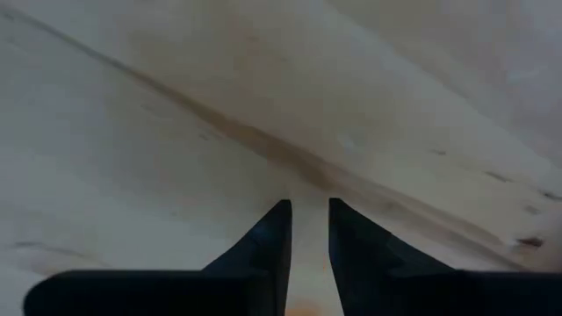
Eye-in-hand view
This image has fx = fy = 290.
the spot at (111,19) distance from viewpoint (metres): 0.081
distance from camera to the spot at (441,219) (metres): 0.123
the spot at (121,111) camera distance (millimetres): 91
